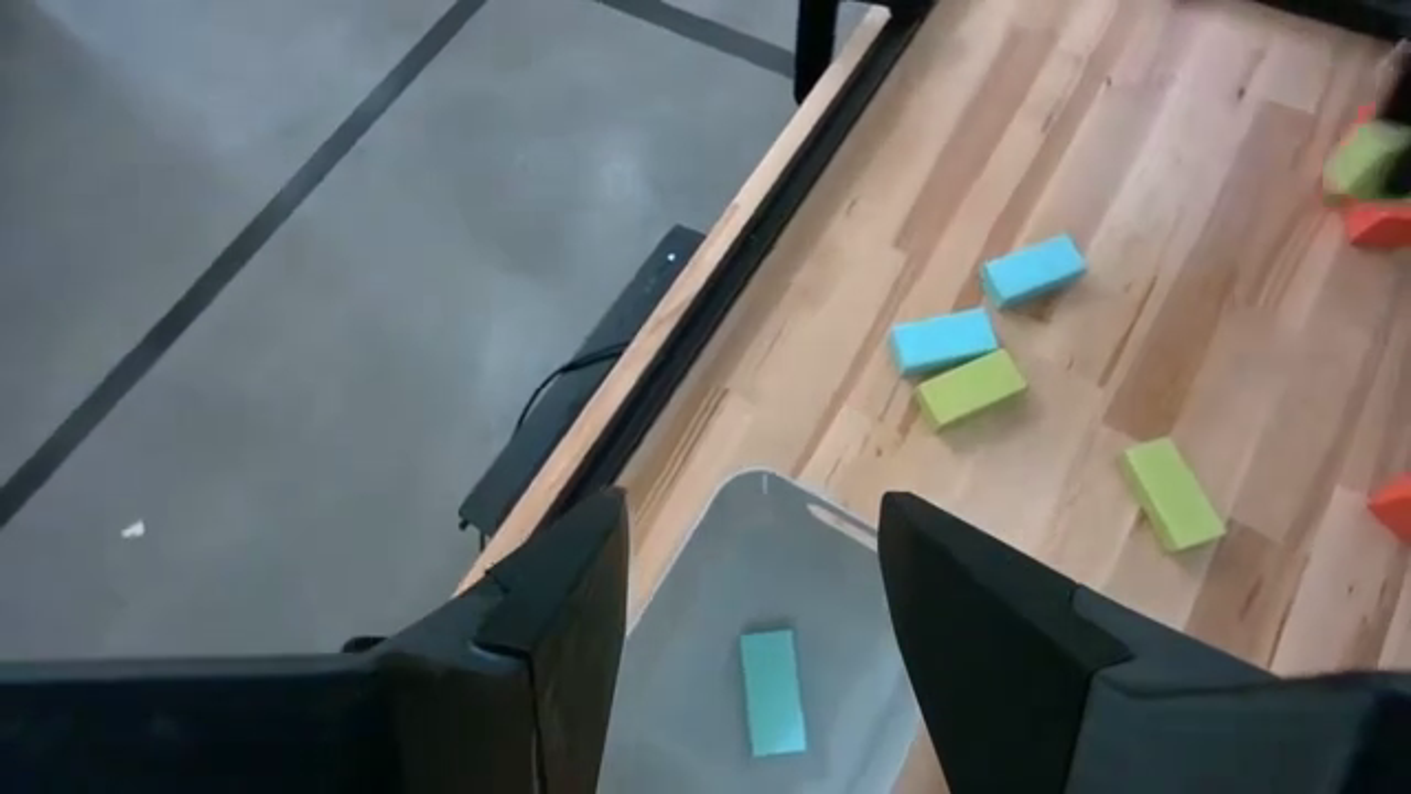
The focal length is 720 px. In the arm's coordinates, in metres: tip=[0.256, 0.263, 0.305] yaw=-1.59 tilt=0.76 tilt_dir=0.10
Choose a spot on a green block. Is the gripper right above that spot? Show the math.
Green block: at (1187, 526)
Spot straight below the gripper: (793, 656)
Gap right in the image: about 0.222 m
Gap up in the image: about 0.067 m
Image right, in the arm's axes = (cos(yaw), sin(yaw)) = (cos(-1.59), sin(-1.59)) = (-0.019, -1.000)
Image up, in the arm's axes = (-sin(yaw), cos(yaw)) = (1.000, -0.019)
Move = gap right * image right + gap up * image up = 0.222 * (-0.019, -1.000) + 0.067 * (1.000, -0.019) = (0.063, -0.223) m
New position = tip + move = (0.256, 0.263) + (0.063, -0.223) = (0.319, 0.040) m
Distance to move = sqrt(0.063^2 + (-0.223)^2) = 0.232 m
Lined up (within 0.02 m)? 0.232 >= 0.02, so no
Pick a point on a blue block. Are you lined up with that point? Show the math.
Blue block: at (938, 342)
Spot straight below the gripper: (793, 656)
Gap right in the image: about 0.098 m
Gap up in the image: about 0.185 m
Image right, in the arm's axes = (cos(yaw), sin(yaw)) = (cos(-1.59), sin(-1.59)) = (-0.019, -1.000)
Image up, in the arm's axes = (-sin(yaw), cos(yaw)) = (1.000, -0.019)
Move = gap right * image right + gap up * image up = 0.098 * (-0.019, -1.000) + 0.185 * (1.000, -0.019) = (0.183, -0.102) m
New position = tip + move = (0.256, 0.263) + (0.183, -0.102) = (0.439, 0.161) m
Distance to move = sqrt(0.183^2 + (-0.102)^2) = 0.210 m
Lined up (within 0.02 m)? 0.210 >= 0.02, so no
